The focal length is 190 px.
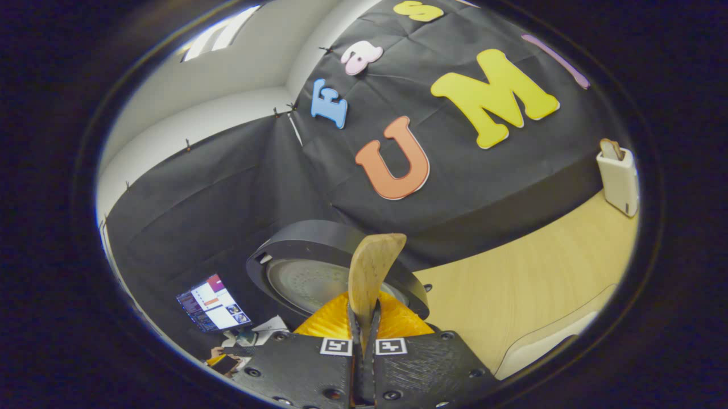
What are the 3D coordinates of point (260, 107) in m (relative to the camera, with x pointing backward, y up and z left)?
(-1.441, 1.398, 1.091)

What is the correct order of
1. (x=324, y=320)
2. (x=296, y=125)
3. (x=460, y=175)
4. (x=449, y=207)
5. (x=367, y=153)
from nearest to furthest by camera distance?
(x=324, y=320)
(x=460, y=175)
(x=449, y=207)
(x=367, y=153)
(x=296, y=125)

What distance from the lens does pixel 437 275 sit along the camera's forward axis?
64.1 centimetres

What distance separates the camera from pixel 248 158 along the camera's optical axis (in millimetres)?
912

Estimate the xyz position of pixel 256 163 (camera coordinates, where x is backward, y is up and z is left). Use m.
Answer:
(-0.945, 0.391, 0.626)

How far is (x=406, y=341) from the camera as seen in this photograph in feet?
0.21

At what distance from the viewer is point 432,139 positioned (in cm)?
58.0

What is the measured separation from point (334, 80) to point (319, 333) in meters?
1.13

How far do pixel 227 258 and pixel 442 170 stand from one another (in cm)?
132.0

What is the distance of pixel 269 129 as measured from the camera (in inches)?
39.10

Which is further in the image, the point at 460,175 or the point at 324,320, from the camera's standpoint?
the point at 460,175

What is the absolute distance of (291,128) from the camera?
42.47 inches

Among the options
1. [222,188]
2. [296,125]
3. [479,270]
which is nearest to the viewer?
[479,270]

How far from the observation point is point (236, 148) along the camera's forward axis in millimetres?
863

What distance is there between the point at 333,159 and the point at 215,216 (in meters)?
0.87

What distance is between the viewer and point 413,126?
1.980 feet

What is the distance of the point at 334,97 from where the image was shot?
78.3 centimetres

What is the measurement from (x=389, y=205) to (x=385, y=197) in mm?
44

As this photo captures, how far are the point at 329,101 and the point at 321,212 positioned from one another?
713mm

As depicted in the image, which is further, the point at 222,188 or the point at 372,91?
the point at 222,188

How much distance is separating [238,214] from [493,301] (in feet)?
4.09

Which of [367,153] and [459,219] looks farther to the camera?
[367,153]

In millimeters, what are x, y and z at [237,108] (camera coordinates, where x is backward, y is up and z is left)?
(-1237, 1303, 1266)
